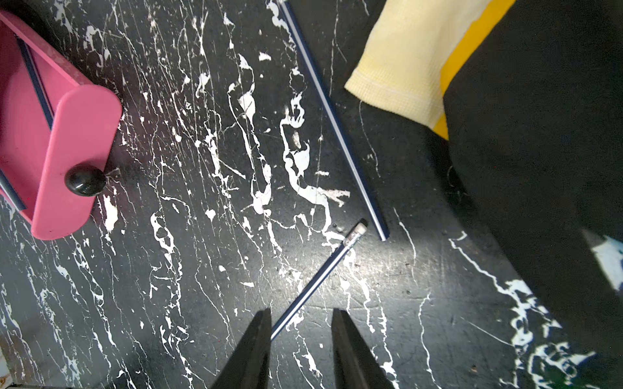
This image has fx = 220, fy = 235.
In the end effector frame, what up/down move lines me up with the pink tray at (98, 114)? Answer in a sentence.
Viewed through the wrist-mounted camera, the pink tray is displaced vertically from the gripper's boresight by 6.1cm up.
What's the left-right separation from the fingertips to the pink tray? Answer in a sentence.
Taken left-right from the claw, the pink tray is located 19.7cm to the left.
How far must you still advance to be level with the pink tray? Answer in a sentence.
The fingertips would draw level with the pink tray after a forward move of 15.5cm.
